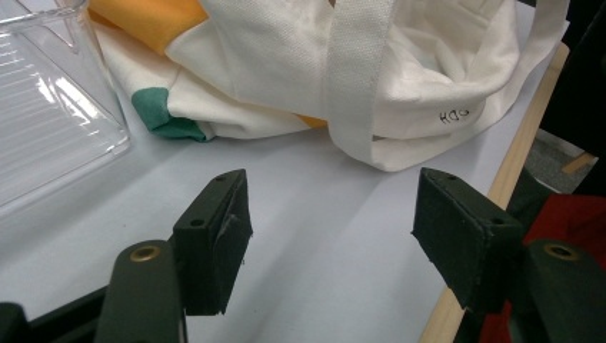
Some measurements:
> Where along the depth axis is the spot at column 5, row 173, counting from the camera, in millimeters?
It's 137 millimeters away.
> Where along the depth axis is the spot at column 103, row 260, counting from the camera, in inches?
Its depth is about 5.3 inches.
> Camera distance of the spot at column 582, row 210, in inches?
That's 11.0 inches.
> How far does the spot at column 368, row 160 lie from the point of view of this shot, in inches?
Maybe 6.8 inches.
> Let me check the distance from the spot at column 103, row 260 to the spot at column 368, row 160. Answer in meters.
approx 0.137 meters
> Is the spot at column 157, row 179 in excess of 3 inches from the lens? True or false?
true
